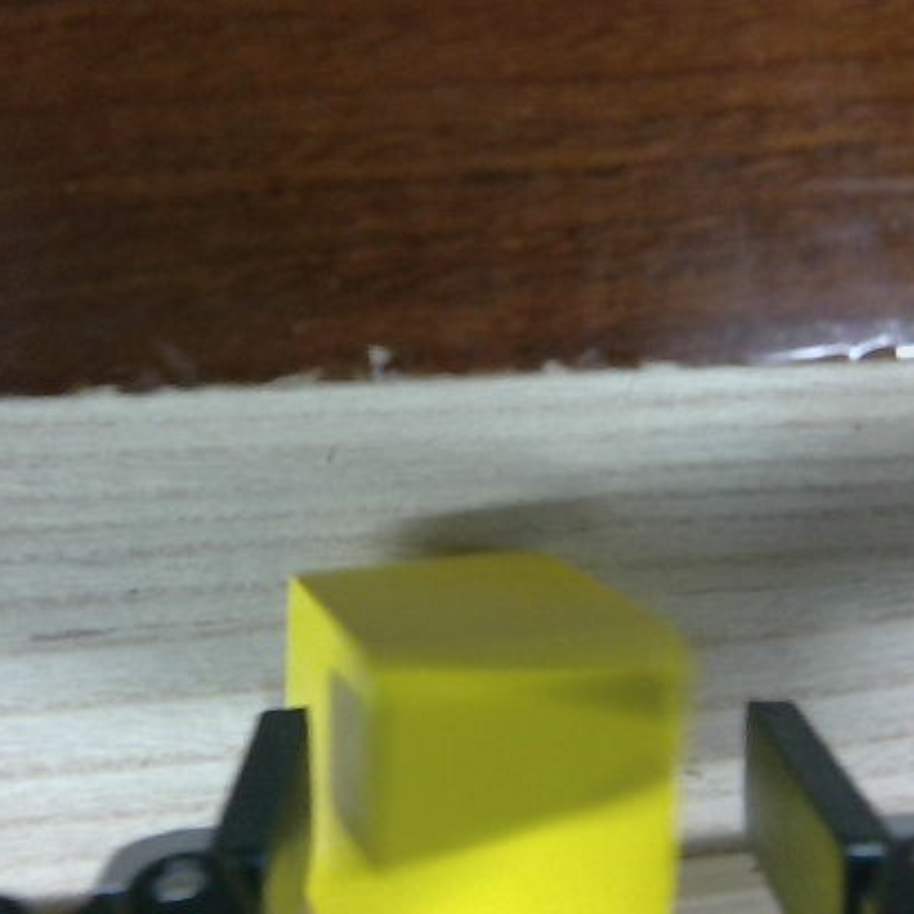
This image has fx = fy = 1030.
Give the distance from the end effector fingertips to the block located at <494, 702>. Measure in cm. 3.4 centimeters
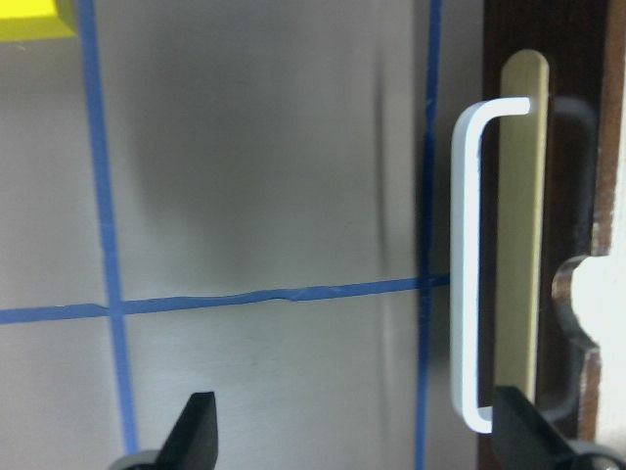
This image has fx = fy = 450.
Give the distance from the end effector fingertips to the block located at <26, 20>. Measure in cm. 26.3 centimeters
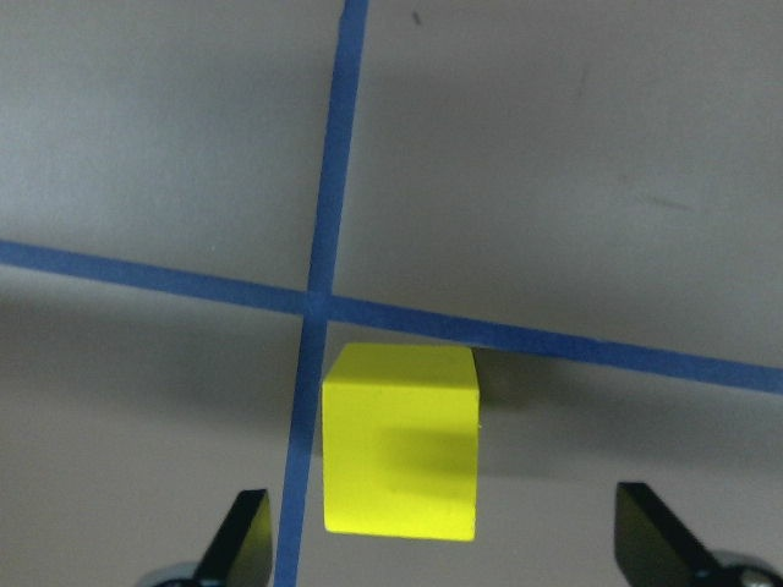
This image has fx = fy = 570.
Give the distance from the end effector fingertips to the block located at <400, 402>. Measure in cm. 2.9 centimeters
